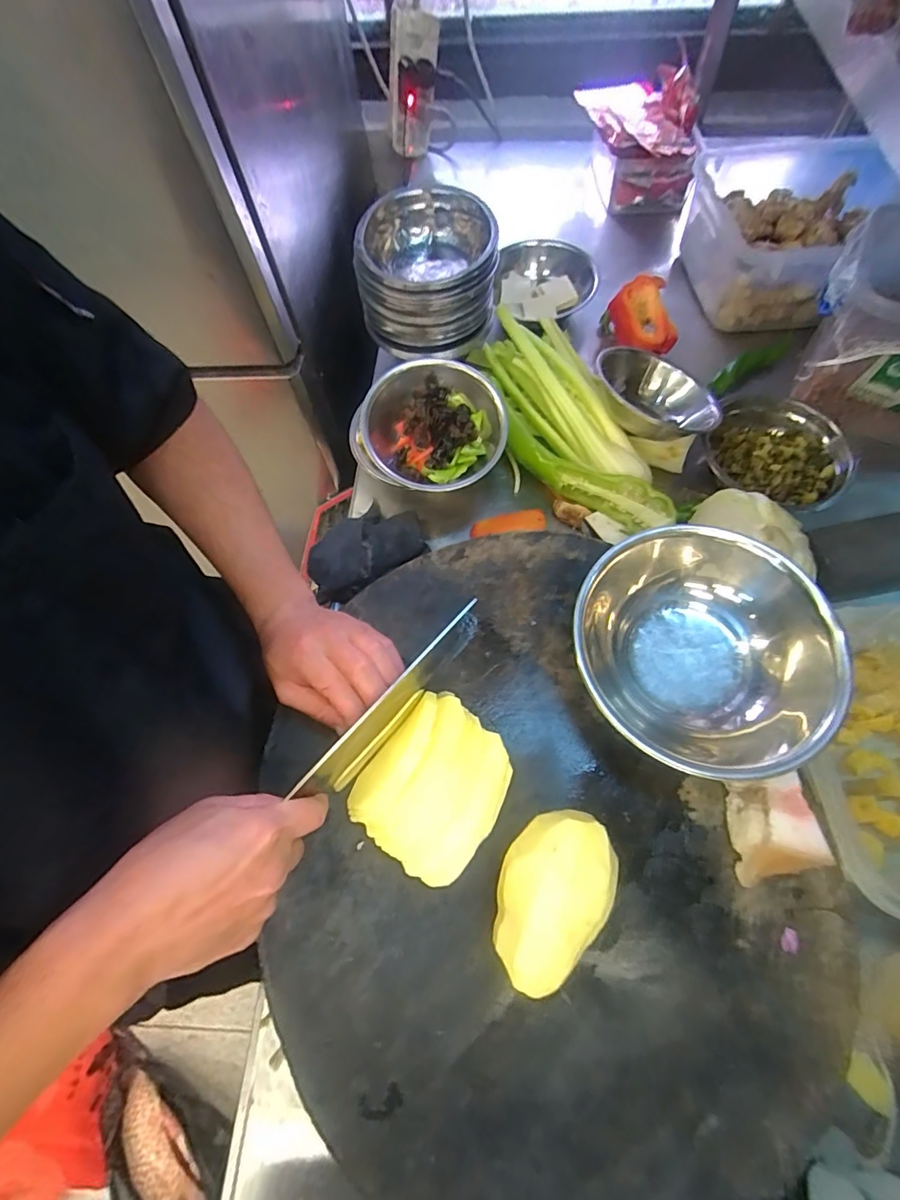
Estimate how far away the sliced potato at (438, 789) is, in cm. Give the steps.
Edge pixels: (489, 730), (385, 855)
Actual span ≈ 12.1 cm
Span in the image = sqrt((489 - 385)^2 + (855 - 730)^2) = 163 px
Focal length ≈ 500 px
Depth = focal length * actual span / span in the image = 500 * 12.1 / 163 = 37.1 cm
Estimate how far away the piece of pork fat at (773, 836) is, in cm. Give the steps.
Edge pixels: (762, 781), (786, 875)
Actual span ≈ 6.7 cm
Span in the image = sqrt((786 - 762)^2 + (875 - 781)^2) = 97 px
Depth = focal length * actual span / span in the image = 500 * 6.7 / 97 = 34.5 cm
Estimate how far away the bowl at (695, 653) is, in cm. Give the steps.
Edge pixels: (573, 652), (850, 652)
Actual span ≈ 21.6 cm
Span in the image = 850 - 573 = 277 px
Depth = focal length * actual span / span in the image = 500 * 21.6 / 277 = 39.0 cm
